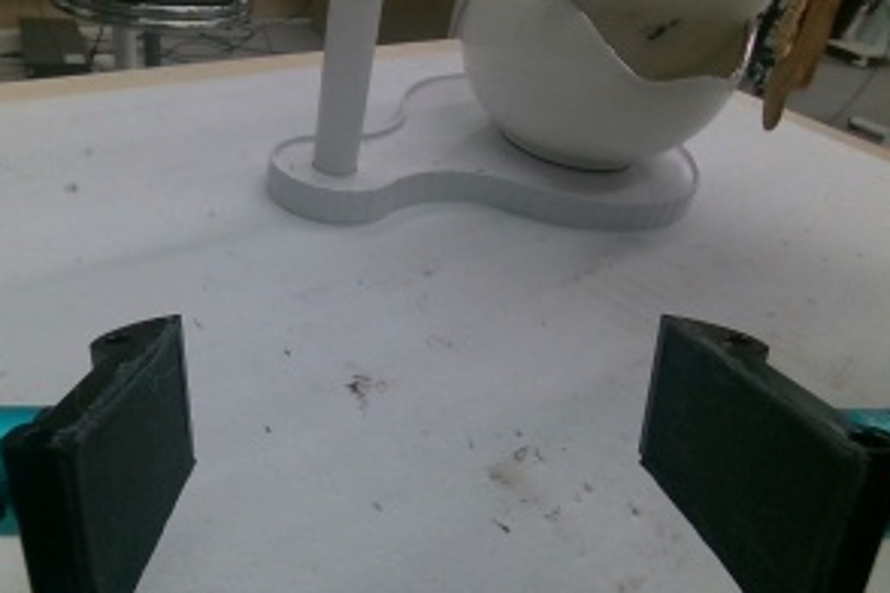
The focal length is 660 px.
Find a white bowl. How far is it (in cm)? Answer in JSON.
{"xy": [588, 116], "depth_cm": 29.8}
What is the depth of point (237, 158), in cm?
31.3
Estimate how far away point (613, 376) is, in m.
0.232
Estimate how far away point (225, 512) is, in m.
0.166
